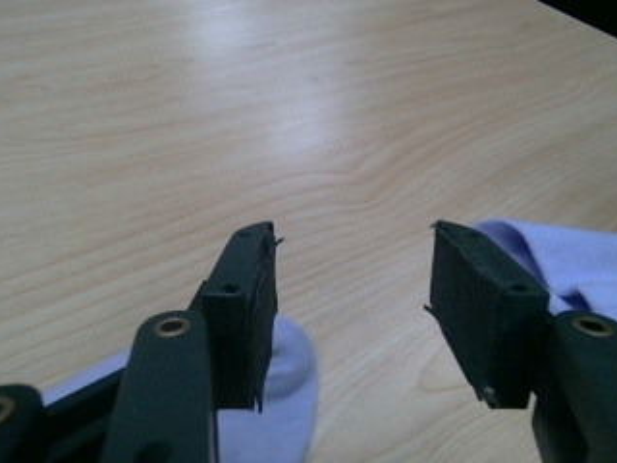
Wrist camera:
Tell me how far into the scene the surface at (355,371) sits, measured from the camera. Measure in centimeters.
16.8 cm
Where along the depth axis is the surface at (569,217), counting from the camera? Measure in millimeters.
234 mm
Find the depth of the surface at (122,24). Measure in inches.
13.6 in
